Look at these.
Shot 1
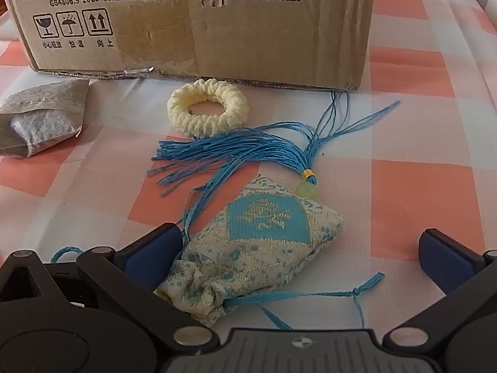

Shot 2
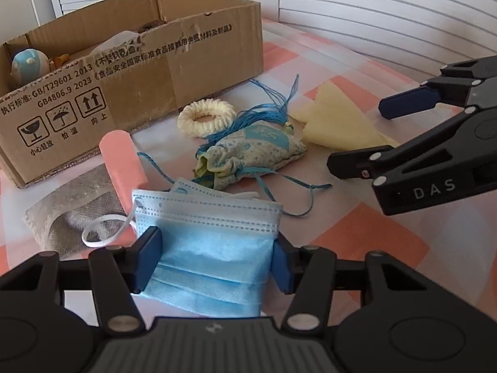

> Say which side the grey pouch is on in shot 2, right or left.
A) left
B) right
A) left
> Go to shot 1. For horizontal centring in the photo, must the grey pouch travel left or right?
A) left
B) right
B) right
